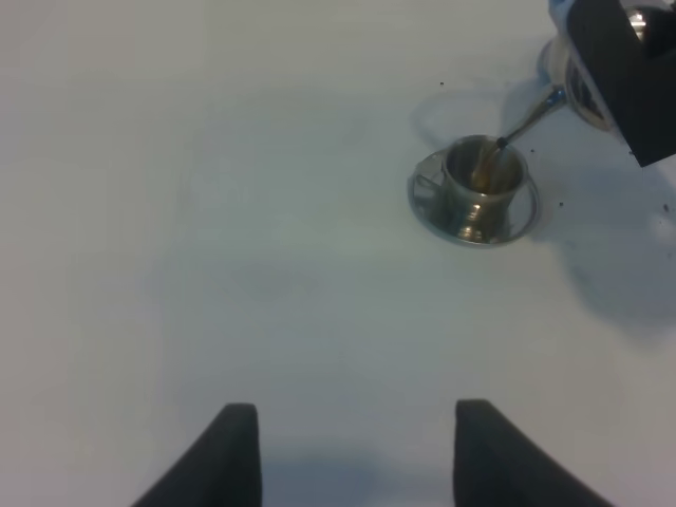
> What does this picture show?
A shiny metal pot, partly hidden by a dark gripper part, is tilted with its spout over a small metal cup on a saucer, on a pale surface.
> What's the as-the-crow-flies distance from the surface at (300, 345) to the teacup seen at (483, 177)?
Looks like 14.8 cm.
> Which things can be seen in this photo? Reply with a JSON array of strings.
["metal cup", "metal saucer", "metal pot with a spout", "dark gripper parts", "pale surface"]
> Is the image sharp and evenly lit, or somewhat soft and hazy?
It looks somewhat soft and hazy, with faint shadows on the pale surface.
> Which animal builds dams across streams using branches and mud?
The beaver
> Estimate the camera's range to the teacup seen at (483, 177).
Around 38.2 cm.
